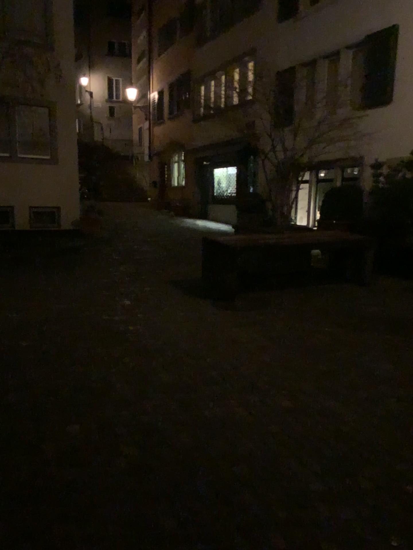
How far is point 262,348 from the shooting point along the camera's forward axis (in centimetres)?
426

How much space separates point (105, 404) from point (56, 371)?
675 mm

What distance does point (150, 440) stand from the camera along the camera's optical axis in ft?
8.63

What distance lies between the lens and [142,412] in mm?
2951

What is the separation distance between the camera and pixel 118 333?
4.44 metres

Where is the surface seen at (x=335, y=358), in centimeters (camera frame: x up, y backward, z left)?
(-81, -407, -116)

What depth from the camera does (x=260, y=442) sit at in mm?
2658

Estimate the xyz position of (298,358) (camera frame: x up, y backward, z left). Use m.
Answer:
(-0.80, -4.04, -0.83)

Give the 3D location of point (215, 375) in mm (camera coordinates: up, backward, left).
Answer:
(-844, -3574, -75)

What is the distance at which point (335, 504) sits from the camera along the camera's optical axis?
2164 millimetres

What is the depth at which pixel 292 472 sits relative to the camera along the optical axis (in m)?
2.39

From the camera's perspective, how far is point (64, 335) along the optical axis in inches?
169

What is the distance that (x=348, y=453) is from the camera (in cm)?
261

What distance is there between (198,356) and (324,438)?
4.79 feet
